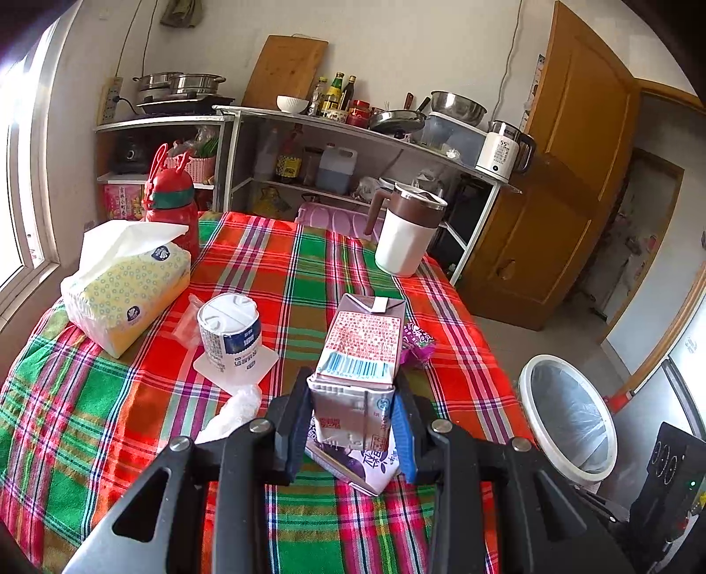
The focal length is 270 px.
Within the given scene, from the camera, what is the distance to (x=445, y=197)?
129.6 centimetres

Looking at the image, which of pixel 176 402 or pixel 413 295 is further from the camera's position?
pixel 413 295

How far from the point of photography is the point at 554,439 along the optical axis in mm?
348

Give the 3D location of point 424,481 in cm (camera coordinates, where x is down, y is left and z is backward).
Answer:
(5.1, -2.2, -6.4)

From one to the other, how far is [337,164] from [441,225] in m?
0.587

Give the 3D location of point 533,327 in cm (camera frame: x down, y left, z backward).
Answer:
(15.6, -118.9, -146.2)

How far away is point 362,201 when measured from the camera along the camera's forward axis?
117.8cm

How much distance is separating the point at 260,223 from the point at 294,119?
63.0cm

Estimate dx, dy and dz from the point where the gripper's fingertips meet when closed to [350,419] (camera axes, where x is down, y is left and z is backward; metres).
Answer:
(0.014, -0.001, 0.022)

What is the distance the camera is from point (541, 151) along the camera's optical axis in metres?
0.847

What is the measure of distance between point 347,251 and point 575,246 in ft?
4.818

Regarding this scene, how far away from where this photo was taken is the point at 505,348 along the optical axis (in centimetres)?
125.4

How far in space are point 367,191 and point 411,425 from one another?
1218 millimetres

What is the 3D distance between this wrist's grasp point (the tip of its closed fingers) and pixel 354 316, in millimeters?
29

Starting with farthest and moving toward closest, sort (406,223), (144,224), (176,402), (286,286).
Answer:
(406,223) → (286,286) → (144,224) → (176,402)

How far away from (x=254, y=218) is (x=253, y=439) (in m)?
0.432

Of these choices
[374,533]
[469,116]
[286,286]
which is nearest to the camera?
[374,533]

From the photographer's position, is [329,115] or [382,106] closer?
[329,115]

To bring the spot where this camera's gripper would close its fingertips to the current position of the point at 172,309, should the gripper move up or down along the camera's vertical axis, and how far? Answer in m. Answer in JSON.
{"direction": "up", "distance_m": 0.029}

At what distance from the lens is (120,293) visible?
182 millimetres

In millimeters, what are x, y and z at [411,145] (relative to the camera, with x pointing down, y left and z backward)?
(-540, -213, -800)

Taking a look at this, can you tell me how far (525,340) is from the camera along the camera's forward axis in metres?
1.375

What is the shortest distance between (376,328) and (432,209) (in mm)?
301

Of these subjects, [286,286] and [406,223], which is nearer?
[286,286]

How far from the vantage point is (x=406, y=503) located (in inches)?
6.40

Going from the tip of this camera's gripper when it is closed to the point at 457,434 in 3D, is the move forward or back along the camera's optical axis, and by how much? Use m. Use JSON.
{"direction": "back", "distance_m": 0.059}

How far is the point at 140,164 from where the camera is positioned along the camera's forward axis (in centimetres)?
79.4
